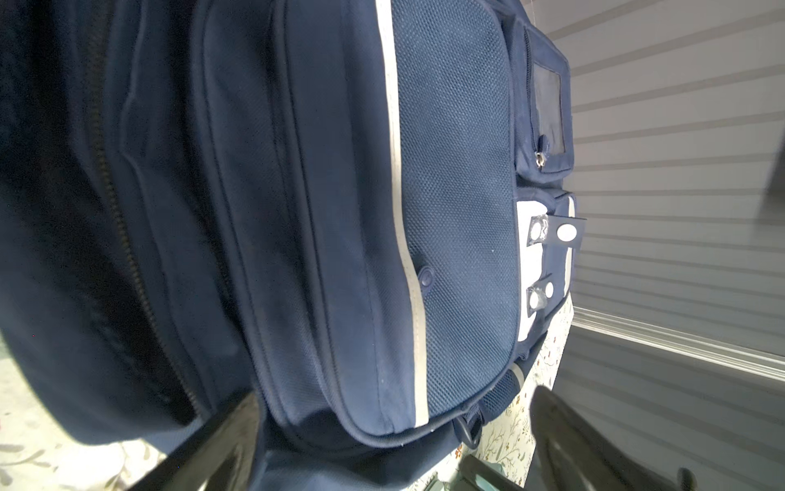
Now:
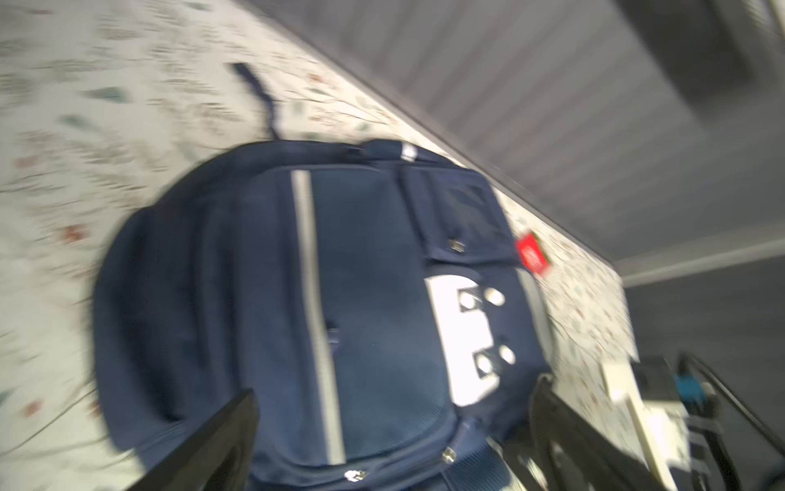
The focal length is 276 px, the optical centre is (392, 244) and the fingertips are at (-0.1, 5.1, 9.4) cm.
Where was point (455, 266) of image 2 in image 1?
[535, 188]
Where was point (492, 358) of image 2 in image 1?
[539, 293]
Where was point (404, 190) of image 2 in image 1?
[509, 56]
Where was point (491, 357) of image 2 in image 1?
[539, 292]
